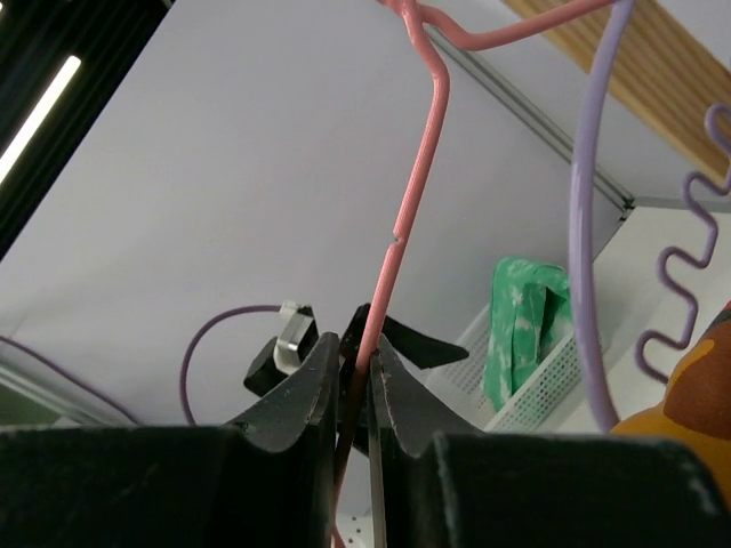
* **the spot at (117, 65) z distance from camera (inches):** 104
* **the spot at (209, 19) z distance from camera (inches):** 31
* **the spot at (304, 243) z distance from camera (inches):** 35
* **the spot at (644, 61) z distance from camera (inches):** 10
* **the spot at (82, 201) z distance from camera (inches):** 33
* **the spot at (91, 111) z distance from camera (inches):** 104
